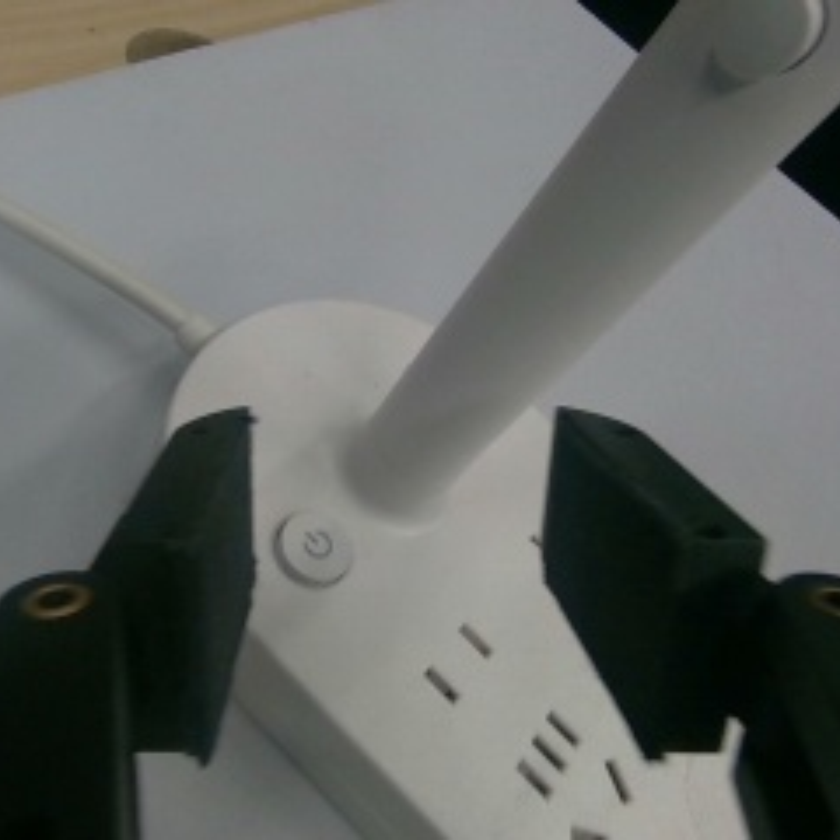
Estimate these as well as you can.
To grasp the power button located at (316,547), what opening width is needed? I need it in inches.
0.6 in
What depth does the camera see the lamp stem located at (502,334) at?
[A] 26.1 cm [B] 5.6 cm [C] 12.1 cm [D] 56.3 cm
[C] 12.1 cm
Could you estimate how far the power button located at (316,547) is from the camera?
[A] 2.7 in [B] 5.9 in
[B] 5.9 in
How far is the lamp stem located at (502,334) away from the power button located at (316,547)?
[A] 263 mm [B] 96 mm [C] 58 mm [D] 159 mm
[C] 58 mm
